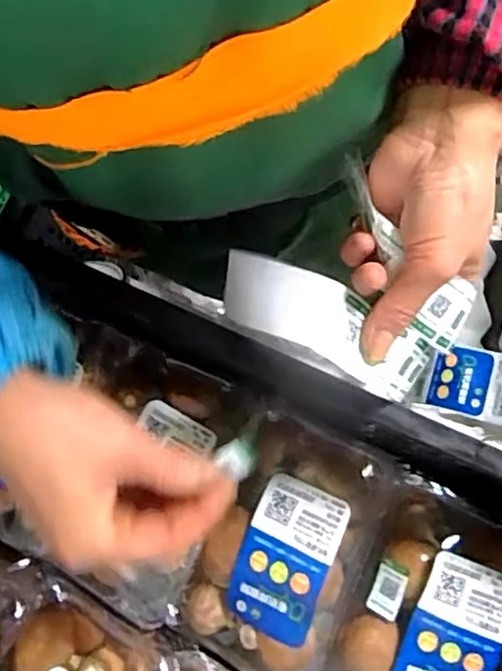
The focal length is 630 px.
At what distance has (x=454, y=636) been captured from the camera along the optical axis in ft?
1.41

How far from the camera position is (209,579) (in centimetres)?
48.5

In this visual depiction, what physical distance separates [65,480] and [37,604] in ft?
0.75

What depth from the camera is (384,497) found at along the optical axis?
477mm

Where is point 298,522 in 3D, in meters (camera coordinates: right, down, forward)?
(0.033, 0.124, 0.441)

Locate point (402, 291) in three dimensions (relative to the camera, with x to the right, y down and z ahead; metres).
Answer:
(0.077, -0.023, 0.315)

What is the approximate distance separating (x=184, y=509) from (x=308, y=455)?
15.6 cm

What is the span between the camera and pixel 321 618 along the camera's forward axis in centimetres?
43.8

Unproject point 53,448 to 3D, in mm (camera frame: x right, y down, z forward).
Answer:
(-88, 49, 292)

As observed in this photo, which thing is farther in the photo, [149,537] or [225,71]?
[149,537]

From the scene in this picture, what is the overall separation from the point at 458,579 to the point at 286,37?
364mm

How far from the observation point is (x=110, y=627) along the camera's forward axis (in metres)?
0.48

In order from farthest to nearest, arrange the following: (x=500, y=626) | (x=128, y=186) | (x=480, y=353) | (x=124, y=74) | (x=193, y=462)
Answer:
(x=480, y=353)
(x=500, y=626)
(x=193, y=462)
(x=128, y=186)
(x=124, y=74)

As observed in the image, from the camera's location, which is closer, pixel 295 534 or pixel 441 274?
pixel 441 274

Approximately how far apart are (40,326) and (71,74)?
141 millimetres

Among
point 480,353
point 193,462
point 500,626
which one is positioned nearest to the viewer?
point 193,462

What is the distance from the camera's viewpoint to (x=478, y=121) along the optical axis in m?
0.29

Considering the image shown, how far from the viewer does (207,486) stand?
13.33 inches

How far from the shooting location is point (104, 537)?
306mm

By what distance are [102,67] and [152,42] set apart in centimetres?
2.2

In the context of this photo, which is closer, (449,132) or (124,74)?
(124,74)

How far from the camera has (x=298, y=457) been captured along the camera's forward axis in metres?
0.47

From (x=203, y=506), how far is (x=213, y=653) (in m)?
0.18
